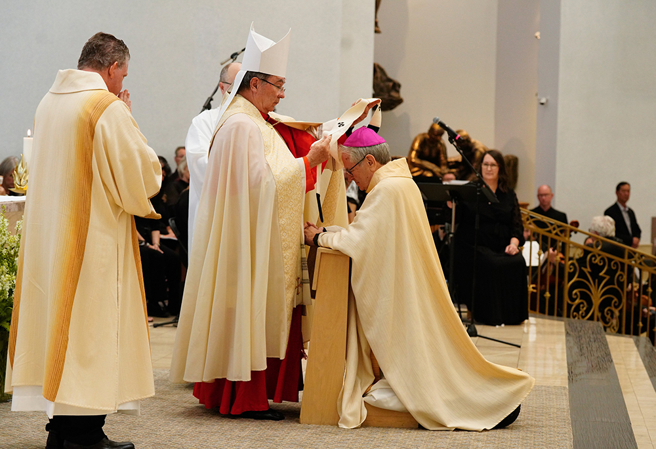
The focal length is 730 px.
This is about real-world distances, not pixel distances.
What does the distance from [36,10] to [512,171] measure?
30.2 ft

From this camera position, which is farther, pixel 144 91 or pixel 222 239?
pixel 144 91

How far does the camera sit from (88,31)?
8.76 m

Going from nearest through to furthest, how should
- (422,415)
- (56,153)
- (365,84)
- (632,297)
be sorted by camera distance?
(56,153) → (422,415) → (632,297) → (365,84)

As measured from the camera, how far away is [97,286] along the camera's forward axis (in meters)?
2.95

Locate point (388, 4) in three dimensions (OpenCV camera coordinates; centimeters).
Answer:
(130, -476, 1578)

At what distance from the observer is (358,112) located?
13.0ft

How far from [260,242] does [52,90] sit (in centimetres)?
123

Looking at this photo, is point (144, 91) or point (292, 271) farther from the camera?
point (144, 91)

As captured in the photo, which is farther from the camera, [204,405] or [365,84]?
[365,84]

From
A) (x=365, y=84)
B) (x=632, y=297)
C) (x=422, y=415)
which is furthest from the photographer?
(x=365, y=84)

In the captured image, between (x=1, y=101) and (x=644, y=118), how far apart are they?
30.3 ft

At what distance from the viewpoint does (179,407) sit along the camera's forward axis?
4043 mm

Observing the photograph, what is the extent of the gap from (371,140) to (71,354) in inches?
72.3

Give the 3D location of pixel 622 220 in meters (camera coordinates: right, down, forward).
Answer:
(4.24, -0.06, 10.49)

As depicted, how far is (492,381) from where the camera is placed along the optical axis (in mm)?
3725

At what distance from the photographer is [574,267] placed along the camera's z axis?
8.28 metres

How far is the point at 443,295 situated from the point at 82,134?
1916 millimetres

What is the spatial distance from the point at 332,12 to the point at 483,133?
708 centimetres

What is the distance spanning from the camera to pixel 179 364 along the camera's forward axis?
3.79 m

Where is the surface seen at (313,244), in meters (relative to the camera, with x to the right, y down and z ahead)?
(-0.08, 0.11, 3.95)

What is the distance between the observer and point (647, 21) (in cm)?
1127

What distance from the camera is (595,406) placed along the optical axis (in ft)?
14.0
